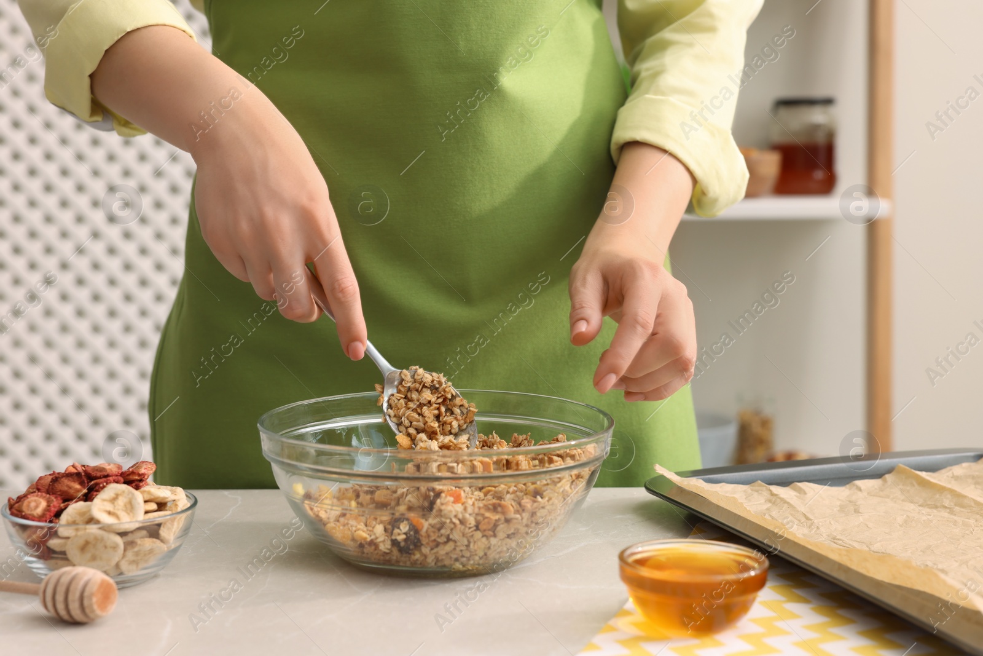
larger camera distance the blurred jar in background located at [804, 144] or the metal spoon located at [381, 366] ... The blurred jar in background.
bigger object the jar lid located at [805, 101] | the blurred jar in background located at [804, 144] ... The blurred jar in background.
